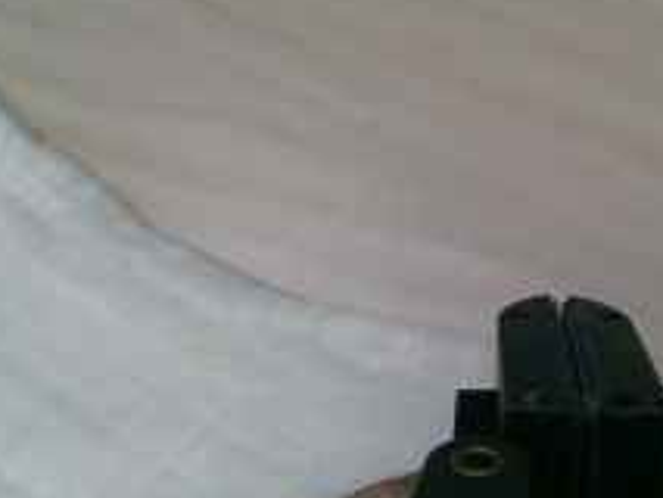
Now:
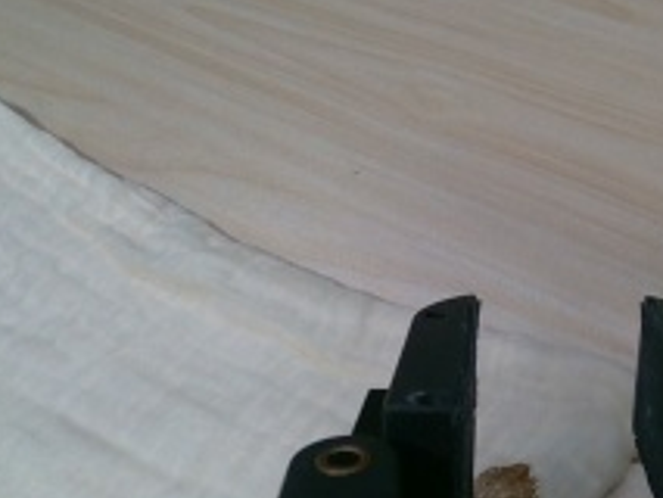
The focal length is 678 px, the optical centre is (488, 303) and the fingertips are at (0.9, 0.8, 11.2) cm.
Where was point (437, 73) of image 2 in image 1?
[460, 27]
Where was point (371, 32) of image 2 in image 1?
out of view
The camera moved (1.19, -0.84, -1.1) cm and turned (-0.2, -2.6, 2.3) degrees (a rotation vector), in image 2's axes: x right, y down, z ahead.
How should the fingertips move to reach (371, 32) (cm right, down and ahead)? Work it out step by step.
Same point in image 1: out of view, so can't triangulate
Estimated depth ≈ 22.2 cm
Right of the camera = (x − centre x) × depth / focal length = (371 − 488) × 22.2 / 678 = -3.8 cm
Down from the camera = (y − centre y) × depth / focal length = (32 − 303) × 22.2 / 678 = -8.9 cm
Offset = (right, down, depth) − fingertips = (-3.8, -8.9, 22.2) − (0.9, 0.8, 11.2) = (-4.7, -9.7, 11.0) cm
Between the fingers? no
